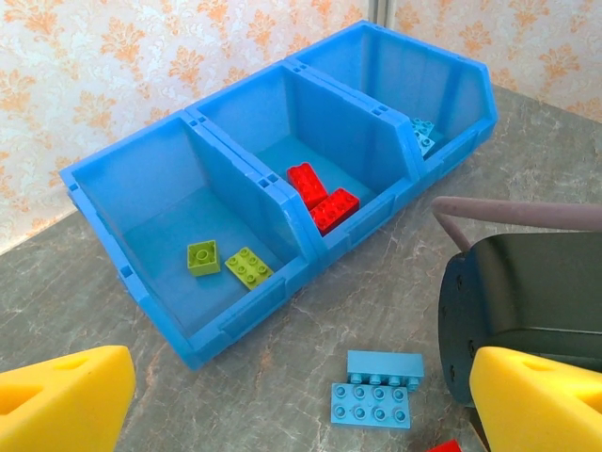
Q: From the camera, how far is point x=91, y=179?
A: 0.402m
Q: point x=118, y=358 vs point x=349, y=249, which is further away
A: Point x=349, y=249
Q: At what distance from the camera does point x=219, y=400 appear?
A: 0.338m
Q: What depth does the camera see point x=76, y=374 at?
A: 0.074m
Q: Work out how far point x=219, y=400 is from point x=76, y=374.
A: 0.295m
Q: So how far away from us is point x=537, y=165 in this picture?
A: 0.484m
